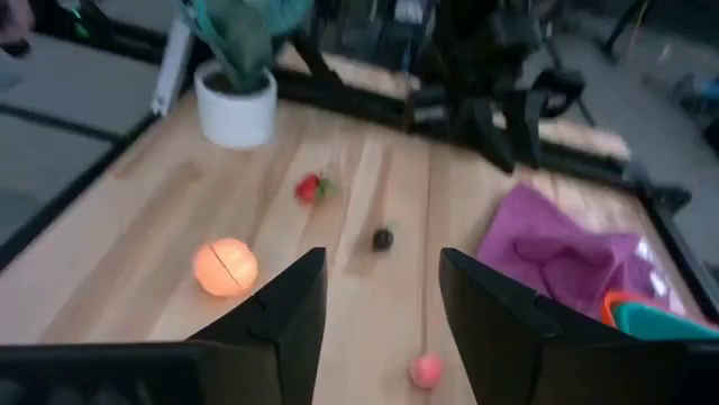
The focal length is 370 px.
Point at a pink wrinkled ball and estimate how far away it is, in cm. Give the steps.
Position in the image: (425, 371)
Edges: (410, 371), (442, 371)
Apparent size = 442 - 410 = 32 px
Real size ~ 2.7 cm
Depth = focal length * real size / apparent size = 370 * 2.7 / 32 = 31.2 cm
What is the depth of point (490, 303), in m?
0.074
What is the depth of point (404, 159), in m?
0.542
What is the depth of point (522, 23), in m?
0.328
